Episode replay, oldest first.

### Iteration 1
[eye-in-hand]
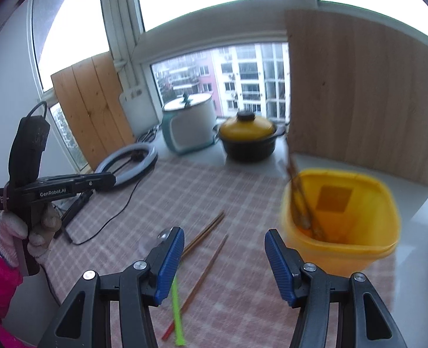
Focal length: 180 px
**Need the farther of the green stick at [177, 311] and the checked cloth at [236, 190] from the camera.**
The checked cloth

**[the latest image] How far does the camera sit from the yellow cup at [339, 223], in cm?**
23.2 centimetres


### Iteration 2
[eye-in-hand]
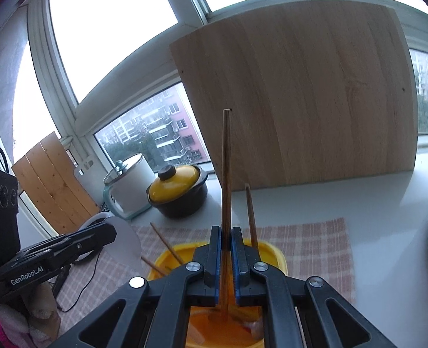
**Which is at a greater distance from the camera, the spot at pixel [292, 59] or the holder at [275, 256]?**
The spot at pixel [292, 59]

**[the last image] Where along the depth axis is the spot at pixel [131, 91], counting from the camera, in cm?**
47.1 centimetres

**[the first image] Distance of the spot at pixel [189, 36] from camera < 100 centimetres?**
Yes

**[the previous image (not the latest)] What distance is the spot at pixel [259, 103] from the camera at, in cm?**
60.1 centimetres

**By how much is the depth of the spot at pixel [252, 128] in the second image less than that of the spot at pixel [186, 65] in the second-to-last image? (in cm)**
24.7 centimetres

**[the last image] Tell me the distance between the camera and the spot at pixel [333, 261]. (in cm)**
21.8 centimetres

